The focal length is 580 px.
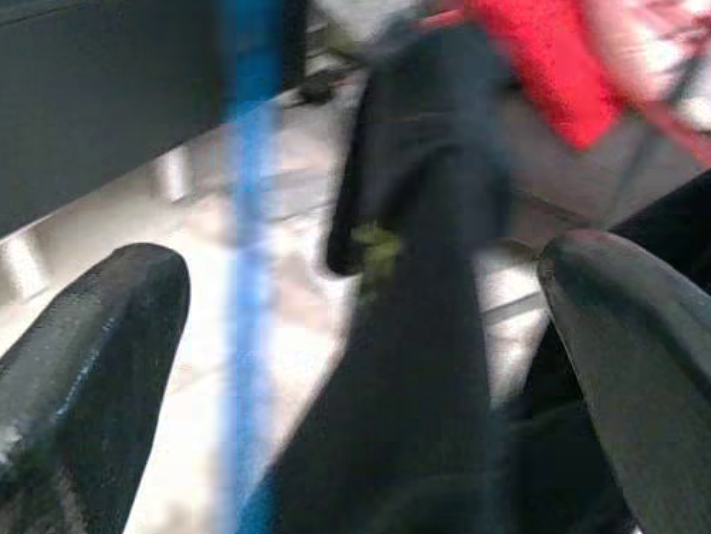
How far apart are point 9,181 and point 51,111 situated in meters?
0.121

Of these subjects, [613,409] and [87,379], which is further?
[613,409]

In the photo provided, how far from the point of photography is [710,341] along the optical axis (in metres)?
0.068

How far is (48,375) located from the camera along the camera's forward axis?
61mm

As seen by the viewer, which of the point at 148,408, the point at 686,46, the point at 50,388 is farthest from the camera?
the point at 686,46

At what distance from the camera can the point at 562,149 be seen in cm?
97.8

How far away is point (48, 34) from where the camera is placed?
2.570 ft

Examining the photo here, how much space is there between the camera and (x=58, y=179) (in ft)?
2.903

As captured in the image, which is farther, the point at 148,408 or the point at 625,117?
the point at 625,117

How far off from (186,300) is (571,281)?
6.6 cm

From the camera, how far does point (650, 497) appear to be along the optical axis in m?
0.078

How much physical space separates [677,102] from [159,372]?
99.5cm

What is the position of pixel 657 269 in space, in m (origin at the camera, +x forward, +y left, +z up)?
(0.082, -0.042, 0.000)

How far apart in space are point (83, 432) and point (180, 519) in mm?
830

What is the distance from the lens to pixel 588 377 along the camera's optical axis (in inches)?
3.63

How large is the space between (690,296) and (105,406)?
0.074 metres

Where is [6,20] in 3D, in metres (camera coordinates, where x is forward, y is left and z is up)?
(0.747, 0.477, 0.336)

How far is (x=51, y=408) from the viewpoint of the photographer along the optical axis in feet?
0.192

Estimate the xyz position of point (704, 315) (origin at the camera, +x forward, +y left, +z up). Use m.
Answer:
(0.071, -0.042, -0.006)

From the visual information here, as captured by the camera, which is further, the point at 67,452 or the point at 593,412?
the point at 593,412

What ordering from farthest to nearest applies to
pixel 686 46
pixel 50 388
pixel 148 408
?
1. pixel 686 46
2. pixel 148 408
3. pixel 50 388

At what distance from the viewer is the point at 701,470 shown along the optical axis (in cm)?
6.7
